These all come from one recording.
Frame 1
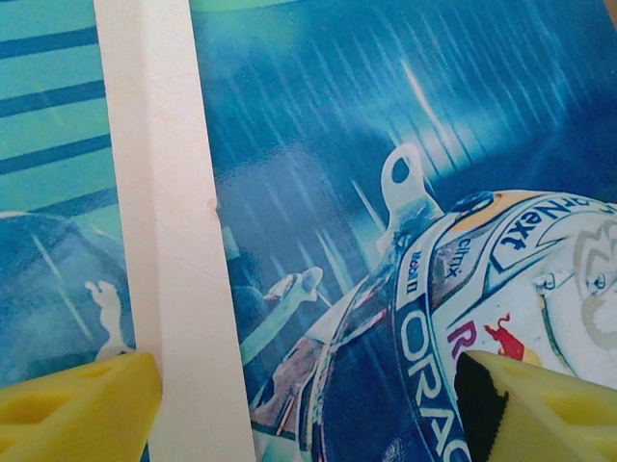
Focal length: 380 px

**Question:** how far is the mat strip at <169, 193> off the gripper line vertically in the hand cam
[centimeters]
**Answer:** Up 3.8 centimetres

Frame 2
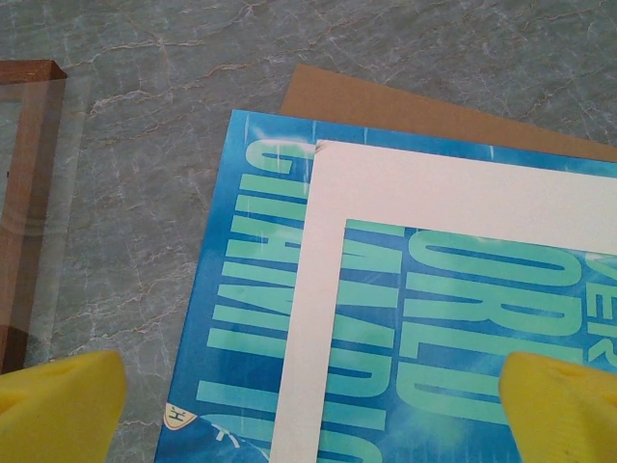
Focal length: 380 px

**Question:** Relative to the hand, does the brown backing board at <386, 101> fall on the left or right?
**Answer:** Right

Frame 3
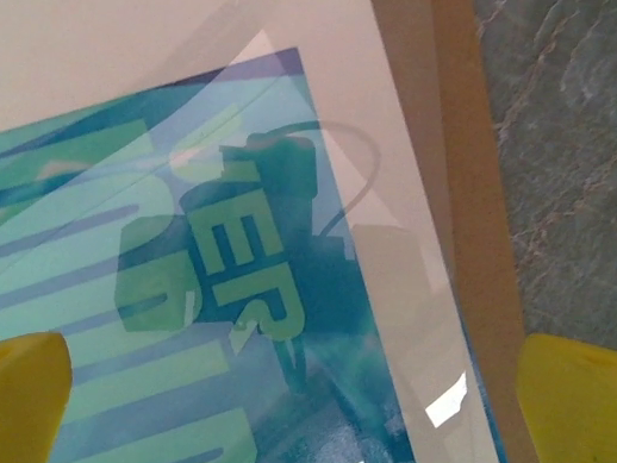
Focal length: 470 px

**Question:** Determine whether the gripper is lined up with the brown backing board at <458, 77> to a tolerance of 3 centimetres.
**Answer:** No

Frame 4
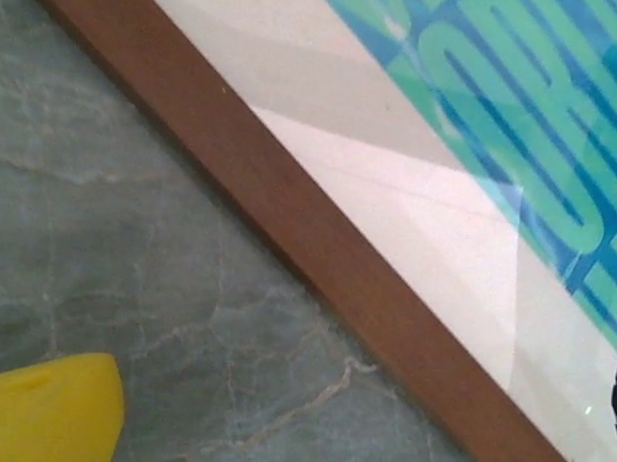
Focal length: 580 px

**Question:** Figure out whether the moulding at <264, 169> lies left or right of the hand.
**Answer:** Left

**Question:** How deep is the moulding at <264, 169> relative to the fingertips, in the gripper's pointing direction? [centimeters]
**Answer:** 8.7 centimetres

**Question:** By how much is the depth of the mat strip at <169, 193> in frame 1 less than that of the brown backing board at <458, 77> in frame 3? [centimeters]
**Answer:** 4.3 centimetres

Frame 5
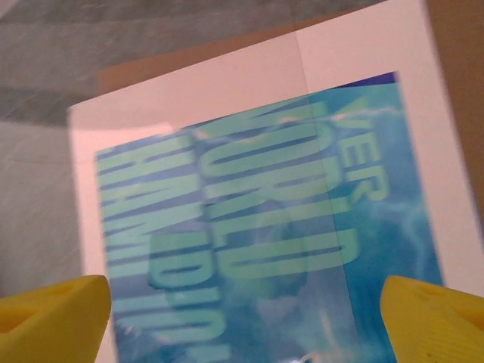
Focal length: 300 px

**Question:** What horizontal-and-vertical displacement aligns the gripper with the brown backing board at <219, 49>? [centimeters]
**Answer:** Left 2.1 centimetres, then up 6.2 centimetres

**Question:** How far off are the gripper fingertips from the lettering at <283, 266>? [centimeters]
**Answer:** 12.6 centimetres

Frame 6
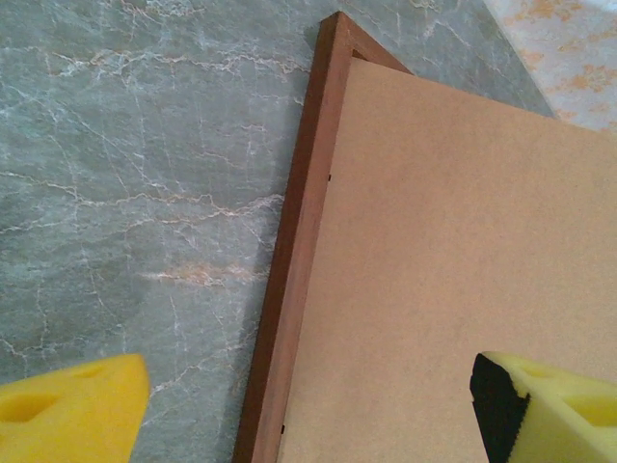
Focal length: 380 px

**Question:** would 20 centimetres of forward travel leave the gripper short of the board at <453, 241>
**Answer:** No

